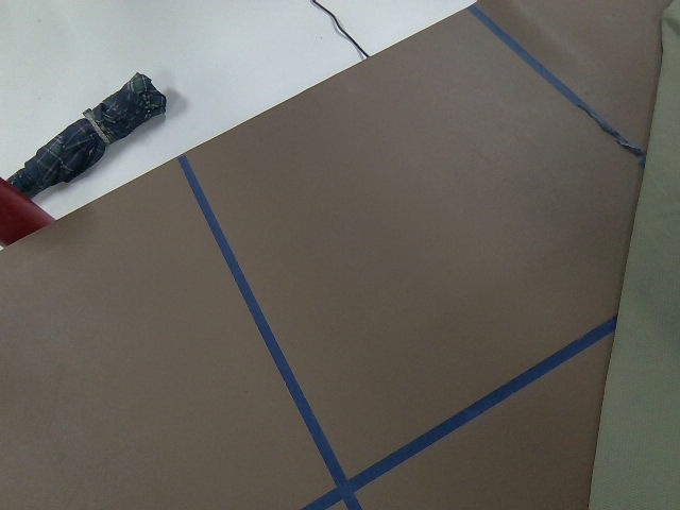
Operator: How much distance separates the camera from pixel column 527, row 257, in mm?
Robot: approximately 460 mm
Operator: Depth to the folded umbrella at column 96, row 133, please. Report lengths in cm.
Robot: approximately 70.2 cm
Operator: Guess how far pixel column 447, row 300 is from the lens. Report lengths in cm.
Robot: approximately 45.4 cm
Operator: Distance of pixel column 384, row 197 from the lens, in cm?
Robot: approximately 51.0 cm
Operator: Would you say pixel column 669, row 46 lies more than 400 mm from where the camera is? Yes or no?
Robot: yes
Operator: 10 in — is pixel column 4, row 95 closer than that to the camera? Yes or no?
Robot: no
